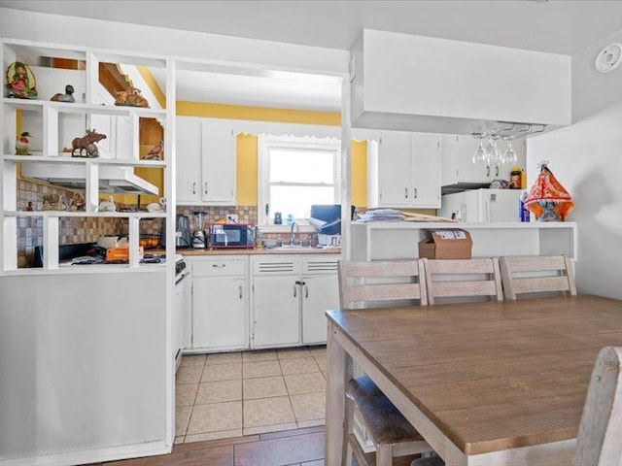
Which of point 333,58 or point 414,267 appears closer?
point 414,267

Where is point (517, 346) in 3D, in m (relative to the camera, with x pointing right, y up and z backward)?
(0.65, -0.36, -1.11)

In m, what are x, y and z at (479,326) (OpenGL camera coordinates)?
(0.63, -0.35, -1.33)

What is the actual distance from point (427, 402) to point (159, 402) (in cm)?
160

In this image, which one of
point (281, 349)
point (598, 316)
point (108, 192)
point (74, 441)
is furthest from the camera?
point (281, 349)

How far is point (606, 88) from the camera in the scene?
2016 mm

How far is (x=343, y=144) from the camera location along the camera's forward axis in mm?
2146

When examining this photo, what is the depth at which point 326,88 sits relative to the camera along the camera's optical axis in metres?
3.48

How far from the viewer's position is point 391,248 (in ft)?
6.66

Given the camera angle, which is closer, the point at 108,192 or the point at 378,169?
the point at 108,192

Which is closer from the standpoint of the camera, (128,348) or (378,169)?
(128,348)

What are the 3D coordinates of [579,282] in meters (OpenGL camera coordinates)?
(1.67, -0.30, -2.19)

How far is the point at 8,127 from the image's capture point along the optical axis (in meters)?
1.70

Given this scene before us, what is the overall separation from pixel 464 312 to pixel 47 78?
237 centimetres

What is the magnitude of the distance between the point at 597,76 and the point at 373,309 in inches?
76.3

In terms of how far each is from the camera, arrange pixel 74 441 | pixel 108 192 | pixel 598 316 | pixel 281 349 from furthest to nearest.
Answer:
pixel 281 349 → pixel 108 192 → pixel 74 441 → pixel 598 316

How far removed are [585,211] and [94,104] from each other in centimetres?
281

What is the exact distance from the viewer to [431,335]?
4.02 ft

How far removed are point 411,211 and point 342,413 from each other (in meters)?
3.14

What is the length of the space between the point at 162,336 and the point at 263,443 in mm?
798

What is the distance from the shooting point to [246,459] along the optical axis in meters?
1.79

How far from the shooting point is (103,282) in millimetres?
1795

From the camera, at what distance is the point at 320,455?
1.80 meters
